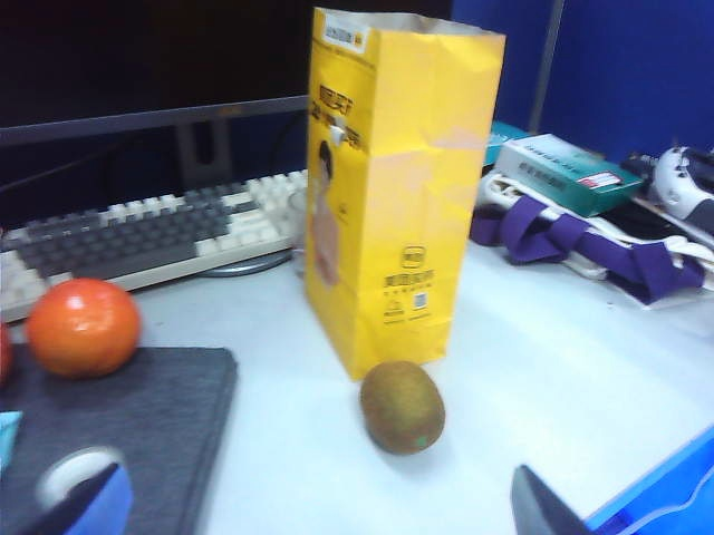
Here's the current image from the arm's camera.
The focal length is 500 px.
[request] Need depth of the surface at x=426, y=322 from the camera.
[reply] 440 mm
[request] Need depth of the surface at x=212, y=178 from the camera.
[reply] 661 mm
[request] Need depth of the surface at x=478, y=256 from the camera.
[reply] 641 mm
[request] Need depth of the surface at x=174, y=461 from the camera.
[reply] 342 mm
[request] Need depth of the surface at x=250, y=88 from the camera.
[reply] 544 mm
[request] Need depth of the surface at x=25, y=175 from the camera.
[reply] 580 mm
